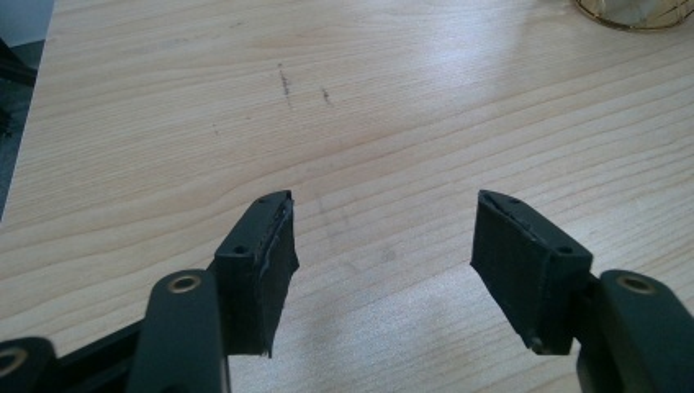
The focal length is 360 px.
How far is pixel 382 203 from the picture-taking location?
0.526ft

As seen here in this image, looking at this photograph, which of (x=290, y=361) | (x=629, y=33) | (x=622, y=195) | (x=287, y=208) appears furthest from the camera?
(x=629, y=33)

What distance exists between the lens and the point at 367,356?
127 millimetres

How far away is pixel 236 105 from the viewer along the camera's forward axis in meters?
0.201

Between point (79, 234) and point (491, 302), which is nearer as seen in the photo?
point (491, 302)

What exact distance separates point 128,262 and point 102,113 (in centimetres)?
10.4

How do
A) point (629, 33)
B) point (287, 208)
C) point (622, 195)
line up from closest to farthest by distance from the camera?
point (287, 208) → point (622, 195) → point (629, 33)

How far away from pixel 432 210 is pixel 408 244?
2.1 centimetres

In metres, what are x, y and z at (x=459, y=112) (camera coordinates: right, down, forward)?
(0.060, -0.044, 0.188)

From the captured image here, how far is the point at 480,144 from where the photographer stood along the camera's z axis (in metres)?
0.175

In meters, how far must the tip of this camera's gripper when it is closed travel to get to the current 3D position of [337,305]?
0.046

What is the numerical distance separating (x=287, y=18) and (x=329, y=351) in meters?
0.216

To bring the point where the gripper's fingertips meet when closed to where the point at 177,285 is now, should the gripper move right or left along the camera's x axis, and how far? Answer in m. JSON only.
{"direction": "left", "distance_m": 0.042}

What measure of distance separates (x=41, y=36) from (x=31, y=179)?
4.432 feet

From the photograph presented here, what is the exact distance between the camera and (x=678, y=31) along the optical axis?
21.2cm

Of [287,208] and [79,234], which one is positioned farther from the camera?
[79,234]

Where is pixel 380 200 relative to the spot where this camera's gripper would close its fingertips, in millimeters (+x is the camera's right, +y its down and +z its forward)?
(5, -4, 49)

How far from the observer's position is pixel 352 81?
0.206 meters

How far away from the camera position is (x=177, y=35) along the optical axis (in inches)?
9.51

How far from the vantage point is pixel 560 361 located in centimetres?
12.2

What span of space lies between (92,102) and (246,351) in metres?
0.207

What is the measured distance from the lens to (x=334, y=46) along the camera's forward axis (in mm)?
224

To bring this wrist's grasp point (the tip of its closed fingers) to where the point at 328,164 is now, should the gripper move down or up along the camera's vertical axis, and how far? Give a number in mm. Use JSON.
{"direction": "up", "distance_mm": 22}

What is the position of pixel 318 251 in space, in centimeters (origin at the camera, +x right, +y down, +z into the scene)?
(-1.1, 2.3, 15.0)

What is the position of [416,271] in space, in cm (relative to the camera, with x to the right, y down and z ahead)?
(2.9, 3.0, 14.3)

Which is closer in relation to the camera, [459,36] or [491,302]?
[491,302]

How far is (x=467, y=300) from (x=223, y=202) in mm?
114
